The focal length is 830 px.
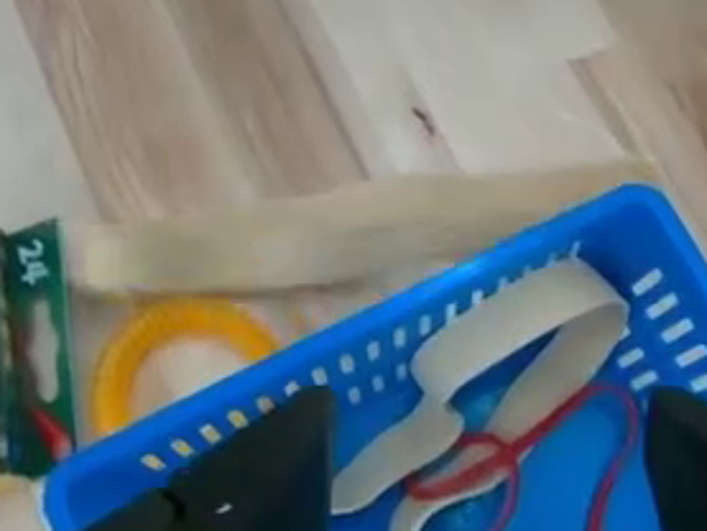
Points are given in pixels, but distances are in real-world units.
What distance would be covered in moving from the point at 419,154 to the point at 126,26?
0.346 ft

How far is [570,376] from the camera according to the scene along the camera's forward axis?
23.5 centimetres

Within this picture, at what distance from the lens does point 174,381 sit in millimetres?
241

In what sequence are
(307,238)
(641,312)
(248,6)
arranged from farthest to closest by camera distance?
(248,6)
(307,238)
(641,312)

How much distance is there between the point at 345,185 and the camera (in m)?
0.261

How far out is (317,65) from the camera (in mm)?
274

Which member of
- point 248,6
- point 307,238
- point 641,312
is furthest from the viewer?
point 248,6

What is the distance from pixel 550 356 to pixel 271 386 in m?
0.087

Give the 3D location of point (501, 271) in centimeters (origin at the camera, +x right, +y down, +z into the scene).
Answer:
(3.6, 0.2, 19.9)

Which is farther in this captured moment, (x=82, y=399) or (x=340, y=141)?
(x=340, y=141)

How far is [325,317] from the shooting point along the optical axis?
0.248 metres

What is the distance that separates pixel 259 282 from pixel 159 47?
0.087 m

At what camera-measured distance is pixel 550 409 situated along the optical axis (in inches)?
9.30

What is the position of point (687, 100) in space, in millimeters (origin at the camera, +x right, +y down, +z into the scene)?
(113, -55, 271)

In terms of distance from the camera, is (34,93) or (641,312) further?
(34,93)

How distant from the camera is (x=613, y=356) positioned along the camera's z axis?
0.781ft

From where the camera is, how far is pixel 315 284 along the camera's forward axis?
25.1 cm

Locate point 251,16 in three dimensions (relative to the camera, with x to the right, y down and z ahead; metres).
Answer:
(-0.033, -0.083, 0.280)

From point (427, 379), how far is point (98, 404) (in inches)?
3.72

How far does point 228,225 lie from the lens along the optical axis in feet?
0.843

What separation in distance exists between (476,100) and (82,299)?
0.137 meters

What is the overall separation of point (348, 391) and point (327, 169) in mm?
77

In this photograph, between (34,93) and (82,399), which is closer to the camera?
(82,399)
